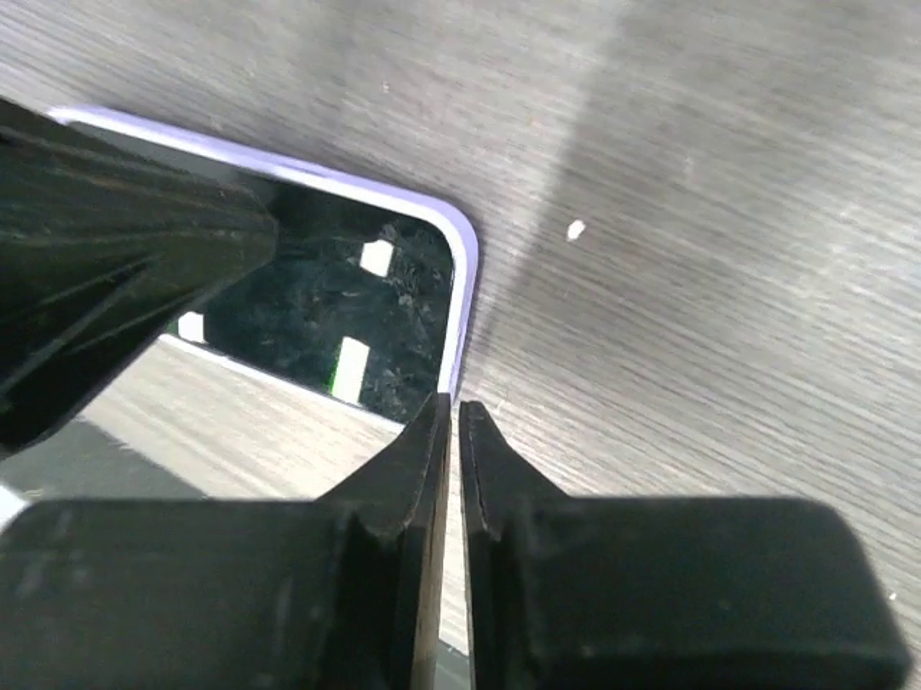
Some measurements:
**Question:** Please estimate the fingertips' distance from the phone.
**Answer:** 4.6 cm

